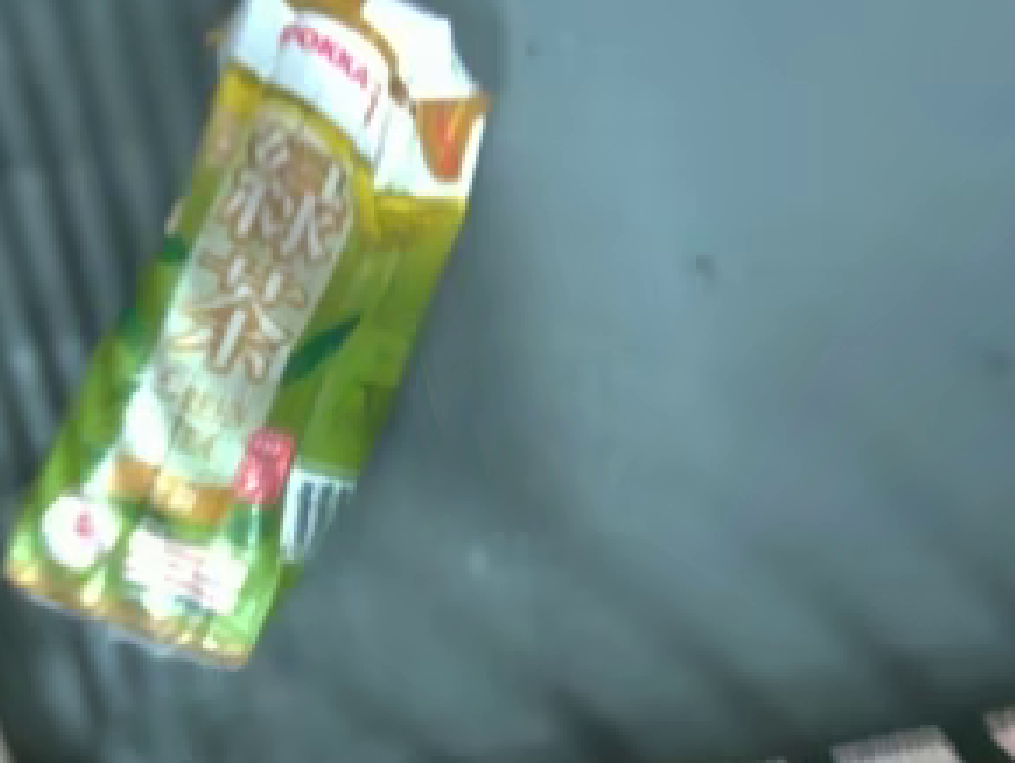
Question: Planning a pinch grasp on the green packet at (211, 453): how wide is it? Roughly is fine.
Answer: 6cm

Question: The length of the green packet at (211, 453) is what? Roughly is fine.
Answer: 14cm

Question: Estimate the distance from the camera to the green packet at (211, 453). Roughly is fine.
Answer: 22cm

